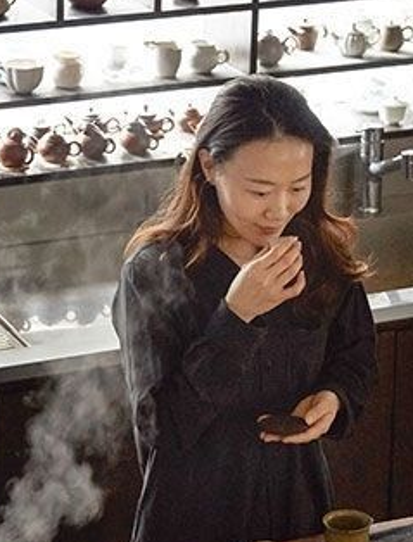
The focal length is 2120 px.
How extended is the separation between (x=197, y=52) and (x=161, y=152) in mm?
282

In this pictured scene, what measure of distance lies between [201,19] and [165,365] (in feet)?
6.88

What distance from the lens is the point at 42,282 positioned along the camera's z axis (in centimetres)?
531

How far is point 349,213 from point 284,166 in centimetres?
202

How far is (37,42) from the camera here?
216 inches

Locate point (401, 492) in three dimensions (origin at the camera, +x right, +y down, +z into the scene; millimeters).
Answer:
(484, 551, 5251)

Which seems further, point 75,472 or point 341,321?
point 75,472

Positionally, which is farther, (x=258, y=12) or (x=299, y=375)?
(x=258, y=12)

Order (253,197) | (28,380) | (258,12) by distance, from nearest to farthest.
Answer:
(253,197), (28,380), (258,12)

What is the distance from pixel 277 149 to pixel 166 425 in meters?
0.54

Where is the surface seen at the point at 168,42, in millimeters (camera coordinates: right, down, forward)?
(-99, -597, 5518)

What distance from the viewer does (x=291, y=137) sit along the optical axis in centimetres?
377

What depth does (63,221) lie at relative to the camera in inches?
215

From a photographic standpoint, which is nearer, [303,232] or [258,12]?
[303,232]

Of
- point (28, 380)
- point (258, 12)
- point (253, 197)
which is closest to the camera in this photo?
point (253, 197)

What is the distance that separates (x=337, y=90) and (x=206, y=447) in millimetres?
2282

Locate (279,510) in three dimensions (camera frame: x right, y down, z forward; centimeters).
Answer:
(14, 45, 395)

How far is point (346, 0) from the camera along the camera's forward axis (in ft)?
18.7

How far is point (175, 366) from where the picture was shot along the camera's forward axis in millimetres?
3791

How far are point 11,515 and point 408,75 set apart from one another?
1.97 meters

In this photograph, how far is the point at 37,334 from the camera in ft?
16.1

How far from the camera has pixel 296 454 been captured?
12.9 ft

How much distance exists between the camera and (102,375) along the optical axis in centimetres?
482
